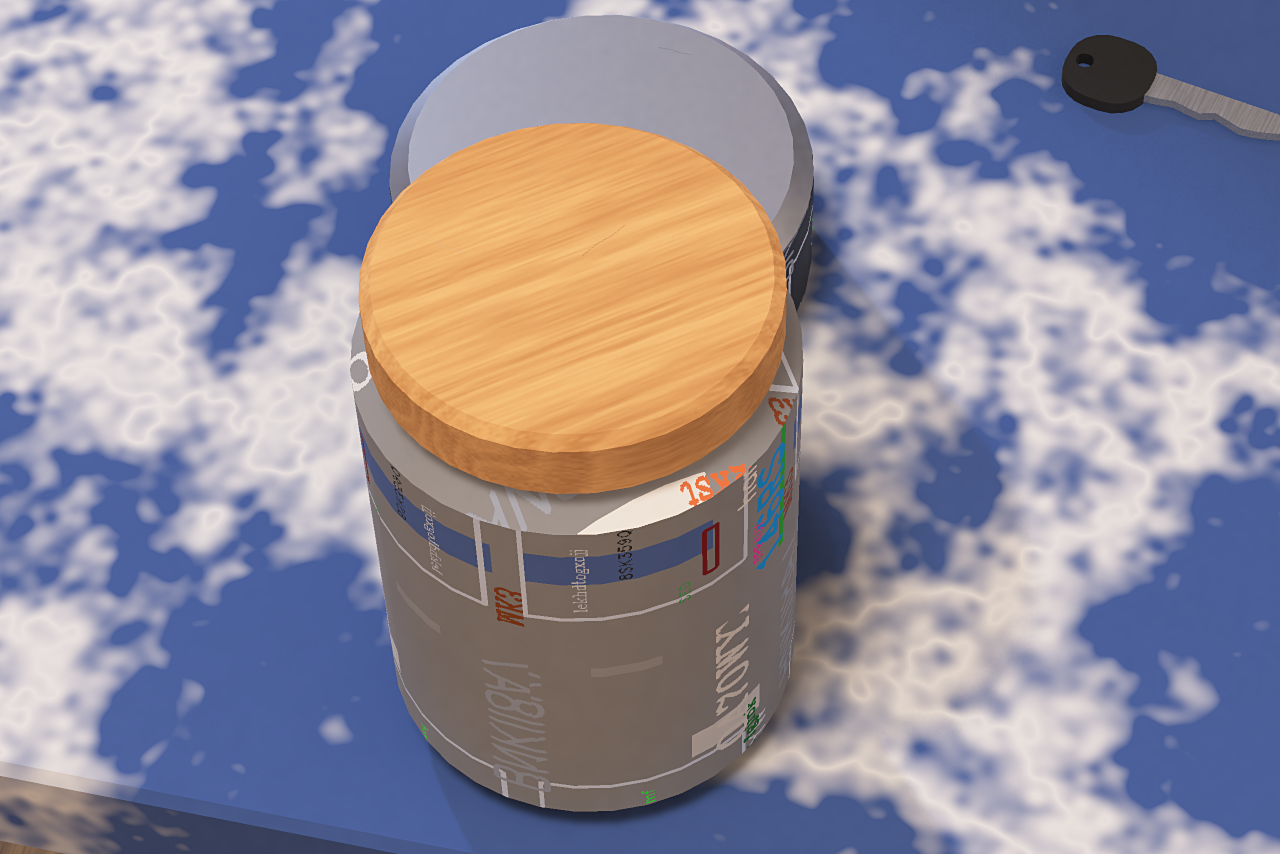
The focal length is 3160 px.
farther target (the key at pixel (1139, 82), the jar at pixel (582, 461))	the key
the spot at pixel (959, 347) observed depth	643 millimetres
camera-to-spot at pixel (599, 199) distance	519 millimetres
the spot at pixel (557, 320) depth from viewpoint	504 millimetres
lens-to-spot at pixel (565, 228) distance	516 millimetres
far object the spot at pixel (980, 529) vs the spot at pixel (520, 190)	the spot at pixel (980, 529)
